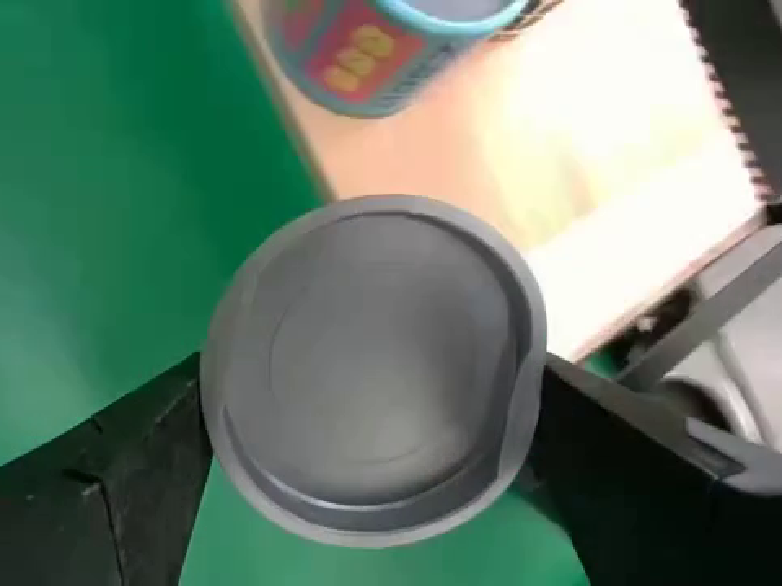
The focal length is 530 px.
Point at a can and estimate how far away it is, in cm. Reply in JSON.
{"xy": [375, 386], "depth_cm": 10.6}
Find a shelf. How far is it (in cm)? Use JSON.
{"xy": [582, 155], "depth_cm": 22.2}
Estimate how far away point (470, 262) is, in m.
0.10
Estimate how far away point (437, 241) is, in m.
0.10
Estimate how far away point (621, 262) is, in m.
0.23
